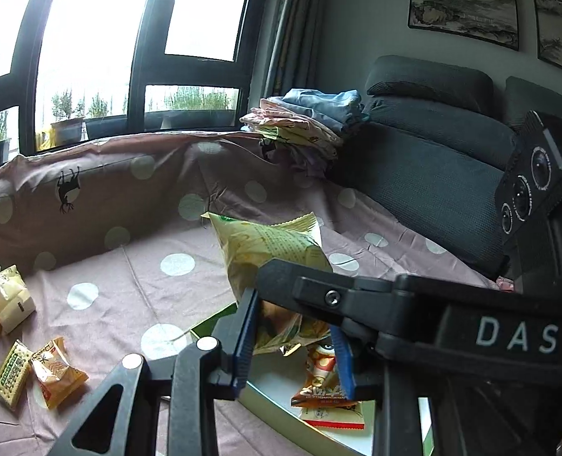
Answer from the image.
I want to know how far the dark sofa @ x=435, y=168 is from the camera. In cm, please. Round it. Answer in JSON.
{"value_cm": 70}

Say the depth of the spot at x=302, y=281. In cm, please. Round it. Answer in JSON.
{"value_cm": 9}

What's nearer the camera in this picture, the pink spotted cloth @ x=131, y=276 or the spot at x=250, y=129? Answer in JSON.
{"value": "pink spotted cloth @ x=131, y=276"}

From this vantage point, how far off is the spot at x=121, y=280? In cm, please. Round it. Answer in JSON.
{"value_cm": 39}

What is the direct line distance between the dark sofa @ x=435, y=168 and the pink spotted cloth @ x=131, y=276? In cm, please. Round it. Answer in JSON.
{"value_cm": 87}

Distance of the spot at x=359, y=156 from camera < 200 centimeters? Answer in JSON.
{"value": true}

